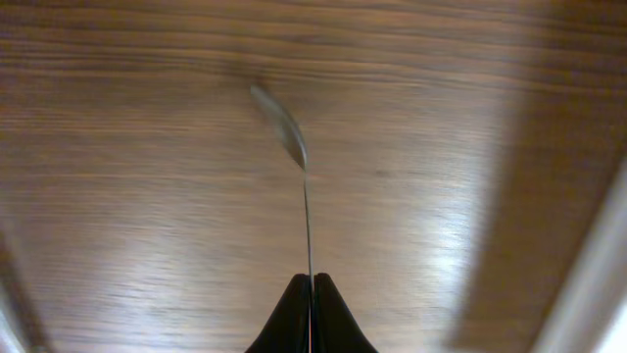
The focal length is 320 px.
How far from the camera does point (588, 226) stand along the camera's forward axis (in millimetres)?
173

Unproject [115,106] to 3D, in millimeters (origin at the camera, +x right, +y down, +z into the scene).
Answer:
(-85, -30, 134)

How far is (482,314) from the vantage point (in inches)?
7.78

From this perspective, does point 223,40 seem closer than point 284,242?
Yes

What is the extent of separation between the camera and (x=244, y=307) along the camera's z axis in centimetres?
18.5

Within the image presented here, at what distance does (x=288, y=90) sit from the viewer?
135mm

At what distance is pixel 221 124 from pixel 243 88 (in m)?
0.018

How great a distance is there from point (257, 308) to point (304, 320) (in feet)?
0.429

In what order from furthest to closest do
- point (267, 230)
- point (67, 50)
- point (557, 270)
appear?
1. point (557, 270)
2. point (267, 230)
3. point (67, 50)

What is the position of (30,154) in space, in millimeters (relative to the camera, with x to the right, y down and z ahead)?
(-126, -10, 140)

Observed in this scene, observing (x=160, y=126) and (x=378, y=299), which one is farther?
(x=378, y=299)

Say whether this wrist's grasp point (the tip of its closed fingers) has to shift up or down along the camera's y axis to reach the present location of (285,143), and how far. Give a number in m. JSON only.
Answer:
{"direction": "up", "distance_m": 0.049}

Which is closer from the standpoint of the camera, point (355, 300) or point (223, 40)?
point (223, 40)

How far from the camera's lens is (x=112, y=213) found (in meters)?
0.154

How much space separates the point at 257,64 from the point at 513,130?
0.120 metres

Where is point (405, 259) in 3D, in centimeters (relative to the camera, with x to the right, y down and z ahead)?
(5.0, 4.5, 17.6)

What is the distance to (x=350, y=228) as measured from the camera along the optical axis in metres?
0.165

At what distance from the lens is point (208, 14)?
12.2 centimetres

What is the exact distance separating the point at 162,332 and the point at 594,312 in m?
0.269

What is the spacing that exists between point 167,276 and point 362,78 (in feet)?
0.472

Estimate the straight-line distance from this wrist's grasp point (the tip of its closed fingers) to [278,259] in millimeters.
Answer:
79

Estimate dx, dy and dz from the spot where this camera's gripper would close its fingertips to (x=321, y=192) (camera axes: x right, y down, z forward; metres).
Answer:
(0.004, -0.026, 0.060)

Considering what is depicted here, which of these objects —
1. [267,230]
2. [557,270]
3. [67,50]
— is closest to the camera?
[67,50]

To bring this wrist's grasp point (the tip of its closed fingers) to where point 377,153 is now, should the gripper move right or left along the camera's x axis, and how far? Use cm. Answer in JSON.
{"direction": "right", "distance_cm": 3.0}

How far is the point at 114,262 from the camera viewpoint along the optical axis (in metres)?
0.166

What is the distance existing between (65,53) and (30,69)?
16mm

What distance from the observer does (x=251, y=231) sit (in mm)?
163
